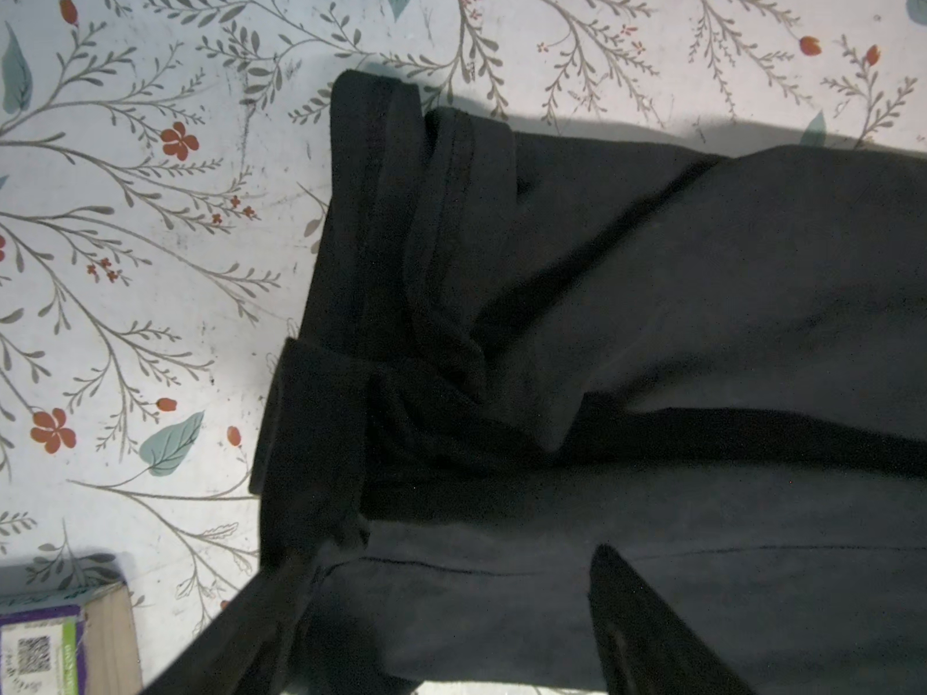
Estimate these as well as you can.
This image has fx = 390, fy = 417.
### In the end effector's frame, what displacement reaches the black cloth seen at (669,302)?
right by 86 mm, then up by 36 mm, then forward by 75 mm

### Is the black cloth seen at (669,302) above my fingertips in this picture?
yes

